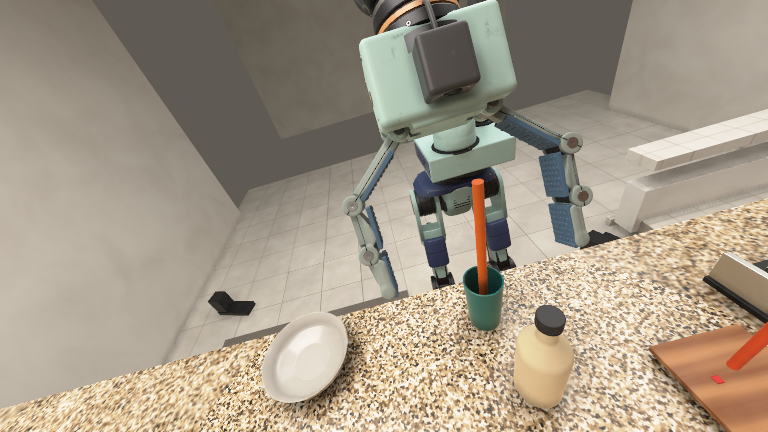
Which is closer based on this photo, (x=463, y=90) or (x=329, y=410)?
(x=463, y=90)

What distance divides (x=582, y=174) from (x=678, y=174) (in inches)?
30.61

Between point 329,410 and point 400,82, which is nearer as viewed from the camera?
point 400,82

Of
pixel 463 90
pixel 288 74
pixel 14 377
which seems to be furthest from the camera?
pixel 288 74

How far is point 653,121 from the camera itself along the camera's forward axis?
8.544ft

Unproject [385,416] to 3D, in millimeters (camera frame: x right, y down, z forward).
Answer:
(3, 342, 461)

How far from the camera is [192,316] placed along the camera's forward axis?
81.35 inches

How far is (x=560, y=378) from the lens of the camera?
1.159 ft

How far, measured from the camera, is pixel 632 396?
0.404 m

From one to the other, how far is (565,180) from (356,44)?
5.410 meters

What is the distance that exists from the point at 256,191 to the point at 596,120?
4.136 metres

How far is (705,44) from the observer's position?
6.791 ft

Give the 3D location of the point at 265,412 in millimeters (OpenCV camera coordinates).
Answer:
(-225, 374, 515)

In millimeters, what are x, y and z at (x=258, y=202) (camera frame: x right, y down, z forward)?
(-1565, -168, 3374)

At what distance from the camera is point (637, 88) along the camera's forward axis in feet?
8.743

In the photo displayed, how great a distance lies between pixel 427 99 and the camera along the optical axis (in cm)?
16.9

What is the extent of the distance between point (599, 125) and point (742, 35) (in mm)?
1018

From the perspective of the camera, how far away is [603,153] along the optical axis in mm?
2409

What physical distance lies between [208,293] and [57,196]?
111.7 cm

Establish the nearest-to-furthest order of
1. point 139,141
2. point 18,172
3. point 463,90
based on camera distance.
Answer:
point 463,90 → point 18,172 → point 139,141

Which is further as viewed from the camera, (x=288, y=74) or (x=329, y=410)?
(x=288, y=74)

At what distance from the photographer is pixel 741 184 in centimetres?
151.0

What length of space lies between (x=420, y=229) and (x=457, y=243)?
40.49 inches
